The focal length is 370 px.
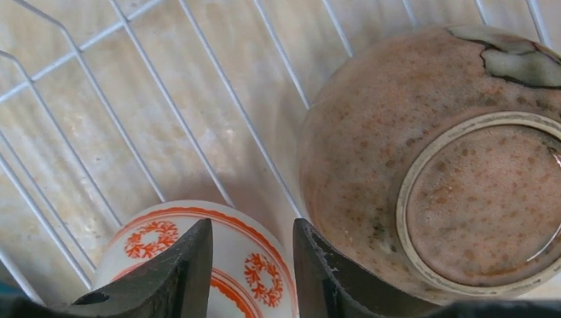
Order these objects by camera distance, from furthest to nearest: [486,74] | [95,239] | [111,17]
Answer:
[95,239] > [111,17] > [486,74]

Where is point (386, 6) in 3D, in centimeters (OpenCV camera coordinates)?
(5.6, -8.0, 20.0)

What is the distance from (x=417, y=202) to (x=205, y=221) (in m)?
0.076

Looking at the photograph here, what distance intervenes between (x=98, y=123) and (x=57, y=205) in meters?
0.061

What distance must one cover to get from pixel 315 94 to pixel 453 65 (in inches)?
3.72

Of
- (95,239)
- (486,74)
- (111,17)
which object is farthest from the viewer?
(95,239)

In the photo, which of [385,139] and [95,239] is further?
[95,239]

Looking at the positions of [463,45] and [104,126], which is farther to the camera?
[104,126]

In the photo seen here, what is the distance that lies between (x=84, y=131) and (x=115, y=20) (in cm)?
6.6

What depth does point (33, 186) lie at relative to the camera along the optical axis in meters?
0.219

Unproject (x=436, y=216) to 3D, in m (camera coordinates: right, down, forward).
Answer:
(0.053, 0.020, 0.128)

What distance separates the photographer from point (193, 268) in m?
0.097

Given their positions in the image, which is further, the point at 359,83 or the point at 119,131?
the point at 119,131

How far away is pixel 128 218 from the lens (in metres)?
0.224

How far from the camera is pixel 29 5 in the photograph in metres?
0.198

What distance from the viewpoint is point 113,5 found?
20.0 centimetres

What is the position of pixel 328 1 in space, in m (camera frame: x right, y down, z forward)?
(0.025, -0.083, 0.200)

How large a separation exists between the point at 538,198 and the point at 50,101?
0.242 meters

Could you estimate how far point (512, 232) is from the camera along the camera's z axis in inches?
5.06

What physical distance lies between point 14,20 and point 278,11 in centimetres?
14.9

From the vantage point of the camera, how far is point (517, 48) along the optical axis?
0.123m

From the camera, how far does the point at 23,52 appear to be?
0.673 ft

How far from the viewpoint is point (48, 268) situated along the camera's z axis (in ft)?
0.759
